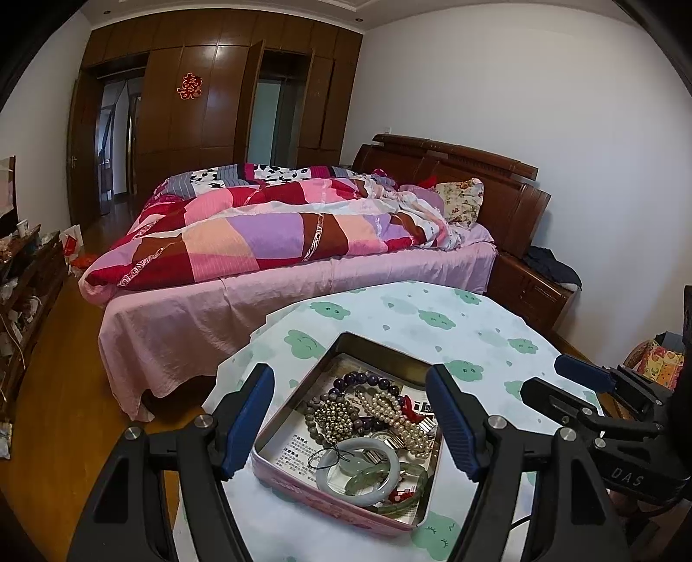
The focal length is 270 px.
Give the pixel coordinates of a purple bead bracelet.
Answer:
(370, 379)

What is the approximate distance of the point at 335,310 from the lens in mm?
436

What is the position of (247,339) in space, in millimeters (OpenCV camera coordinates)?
(-325, 132, 802)

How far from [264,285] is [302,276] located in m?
0.14

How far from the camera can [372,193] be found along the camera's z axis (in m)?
1.56

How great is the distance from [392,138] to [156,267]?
2.48 metres

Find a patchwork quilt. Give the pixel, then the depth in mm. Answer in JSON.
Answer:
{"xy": [277, 229], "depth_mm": 843}

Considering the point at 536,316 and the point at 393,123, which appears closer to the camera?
the point at 536,316

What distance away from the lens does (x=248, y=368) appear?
305 mm

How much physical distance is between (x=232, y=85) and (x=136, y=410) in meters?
3.20

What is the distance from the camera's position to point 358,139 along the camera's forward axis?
2.96 m

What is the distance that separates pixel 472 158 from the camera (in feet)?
5.43

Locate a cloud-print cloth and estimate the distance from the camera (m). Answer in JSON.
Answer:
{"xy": [433, 316], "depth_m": 0.471}

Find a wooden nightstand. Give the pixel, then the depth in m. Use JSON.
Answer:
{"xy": [532, 290], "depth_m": 1.277}

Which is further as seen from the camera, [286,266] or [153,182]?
[153,182]

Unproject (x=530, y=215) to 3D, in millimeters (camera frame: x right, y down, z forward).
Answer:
(1143, -521, 1335)

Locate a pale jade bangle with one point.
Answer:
(359, 469)

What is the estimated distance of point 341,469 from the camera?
0.21 meters

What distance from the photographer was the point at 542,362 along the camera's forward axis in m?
0.39

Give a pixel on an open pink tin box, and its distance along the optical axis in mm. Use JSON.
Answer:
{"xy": [303, 491], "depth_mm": 162}

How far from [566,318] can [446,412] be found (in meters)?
1.96

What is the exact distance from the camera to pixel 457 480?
0.22 meters

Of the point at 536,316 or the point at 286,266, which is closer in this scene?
the point at 286,266
